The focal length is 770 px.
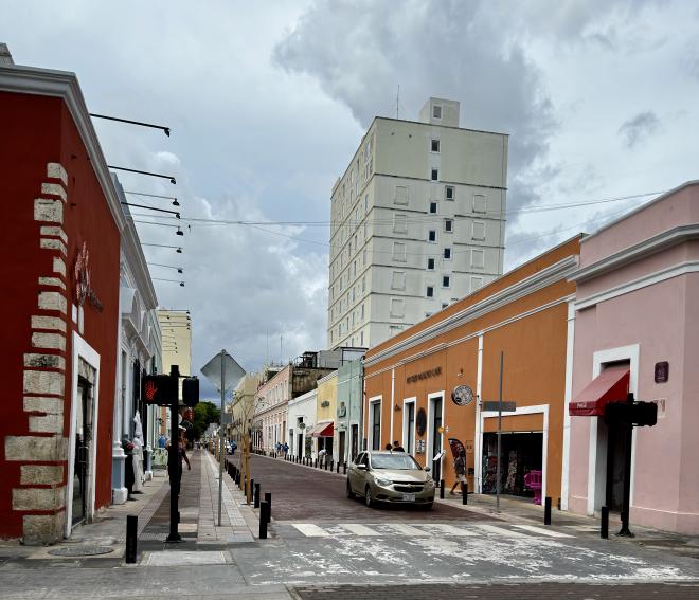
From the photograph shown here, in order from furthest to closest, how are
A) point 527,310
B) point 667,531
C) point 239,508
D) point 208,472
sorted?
point 208,472 > point 527,310 > point 239,508 > point 667,531

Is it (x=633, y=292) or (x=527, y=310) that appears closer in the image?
(x=633, y=292)

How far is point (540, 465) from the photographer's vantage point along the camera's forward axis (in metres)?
22.9

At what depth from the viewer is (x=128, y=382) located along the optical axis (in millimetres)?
22453

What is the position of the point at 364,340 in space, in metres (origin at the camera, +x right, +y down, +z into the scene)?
(1.34, 3.51, 67.25)

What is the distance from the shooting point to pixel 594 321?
19203mm

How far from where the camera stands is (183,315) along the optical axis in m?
65.9

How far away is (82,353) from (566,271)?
42.2 feet

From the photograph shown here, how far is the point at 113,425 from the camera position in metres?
19.2

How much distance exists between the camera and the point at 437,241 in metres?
67.4

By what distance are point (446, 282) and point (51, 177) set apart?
57.6 m

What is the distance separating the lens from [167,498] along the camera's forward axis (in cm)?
2148

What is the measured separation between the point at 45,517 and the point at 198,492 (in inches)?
511

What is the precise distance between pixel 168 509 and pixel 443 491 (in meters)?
8.72

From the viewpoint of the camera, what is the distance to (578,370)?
1970 centimetres

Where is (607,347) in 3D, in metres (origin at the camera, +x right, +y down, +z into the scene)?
(6.11, 1.13, 18.27)

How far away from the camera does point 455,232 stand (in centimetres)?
6750

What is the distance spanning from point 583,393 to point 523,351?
4989 mm

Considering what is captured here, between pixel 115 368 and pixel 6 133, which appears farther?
pixel 115 368

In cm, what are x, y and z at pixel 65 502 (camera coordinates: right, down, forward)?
(-439, 312, 1191)

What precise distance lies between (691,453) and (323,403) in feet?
145

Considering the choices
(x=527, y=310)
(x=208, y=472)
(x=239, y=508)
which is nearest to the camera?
(x=239, y=508)

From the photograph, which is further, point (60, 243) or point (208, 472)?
point (208, 472)
